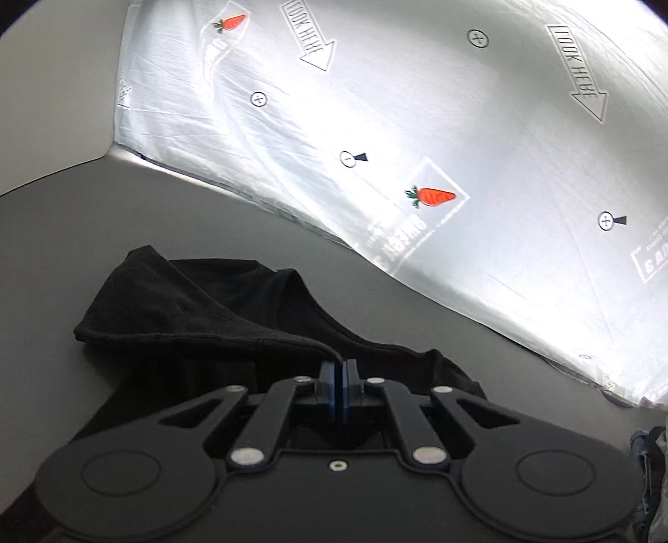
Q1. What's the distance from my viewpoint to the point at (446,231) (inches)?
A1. About 17.6 in.

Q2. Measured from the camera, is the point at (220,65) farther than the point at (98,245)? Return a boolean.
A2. True

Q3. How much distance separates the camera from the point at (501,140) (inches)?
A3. The point at (501,140) sits about 13.4 in away.

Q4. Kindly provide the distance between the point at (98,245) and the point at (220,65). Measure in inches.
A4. Close to 14.8 in.

